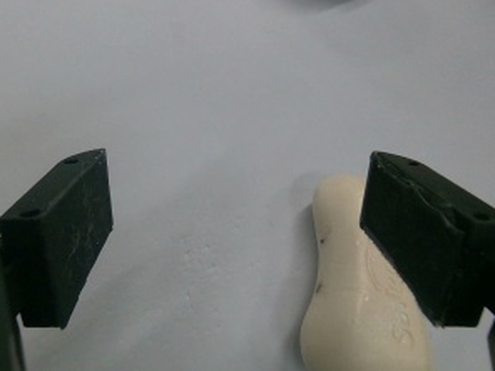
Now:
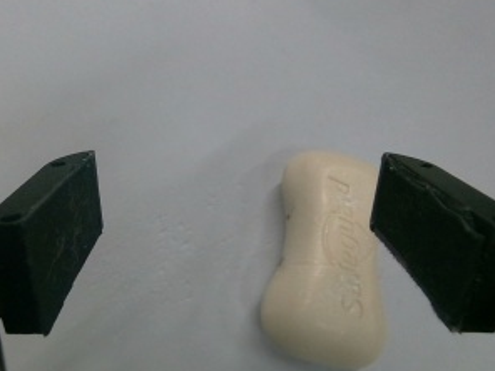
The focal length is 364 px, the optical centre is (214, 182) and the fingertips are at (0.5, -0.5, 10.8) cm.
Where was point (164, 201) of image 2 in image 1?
[188, 220]
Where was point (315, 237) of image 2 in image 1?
[358, 262]
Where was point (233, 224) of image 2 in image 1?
[261, 248]
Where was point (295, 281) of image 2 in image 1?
[339, 309]
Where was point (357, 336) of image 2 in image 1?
[410, 370]
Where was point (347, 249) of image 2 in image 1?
[391, 275]
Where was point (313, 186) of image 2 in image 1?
[351, 209]
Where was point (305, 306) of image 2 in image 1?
[354, 336]
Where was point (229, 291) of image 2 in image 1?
[261, 320]
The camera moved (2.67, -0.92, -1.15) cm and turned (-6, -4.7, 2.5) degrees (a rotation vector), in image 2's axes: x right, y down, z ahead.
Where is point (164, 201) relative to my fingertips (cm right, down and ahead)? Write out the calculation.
Match in image 1: (188, 220)
Lens distortion: small
With the camera's turn undone = (188, 220) rotated by (6, 4.7, -2.5) degrees = (219, 182)
Shift in x = 219 - 164 = 55 px
Pixels from centre = 219 - 214 = 5 px
Depth = (focal length * move right - pixels from centre * move ahead) / shift = (364 * 2.67 - 5 * (-1.15)) / 55 = (971.88 - (-5.75)) / 55 = 977.63 / 55 = 17.8 cm
Right of the camera = (x - centre x) * depth / focal length = (164 - 214) * 17.8 / 364 = -2.4 cm
Down from the camera = (y - centre y) * depth / focal length = (201 - 182) * 17.8 / 364 = 0.9 cm
From the fingertips = (right, down, depth) - fingertips = (-2.4, 0.9, 17.8) - (0.5, -0.5, 10.8) = (-2.9, 1.4, 7.0) cm
Between the fingers? no
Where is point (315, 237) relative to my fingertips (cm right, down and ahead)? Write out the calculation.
Match in image 1: (358, 262)
Lens distortion: small
With the camera's turn undone = (358, 262) rotated by (6, 4.7, -2.5) degrees = (394, 218)
Shift in x = 394 - 315 = 79 px
Pixels from centre = 394 - 214 = 180 px
Depth = (focal length * move right - pixels from centre * move ahead) / shift = (364 * 2.67 - 180 * (-1.15)) / 79 = (971.88 - (-207)) / 79 = 1178.88 / 79 = 14.9 cm
Right of the camera = (x - centre x) * depth / focal length = (315 - 214) * 14.9 / 364 = 4.1 cm
Down from the camera = (y - centre y) * depth / focal length = (237 - 182) * 14.9 / 364 = 2.3 cm
From the fingertips = (right, down, depth) - fingertips = (4.1, 2.3, 14.9) - (0.5, -0.5, 10.8) = (3.6, 2.8, 4.1) cm
Between the fingers? no
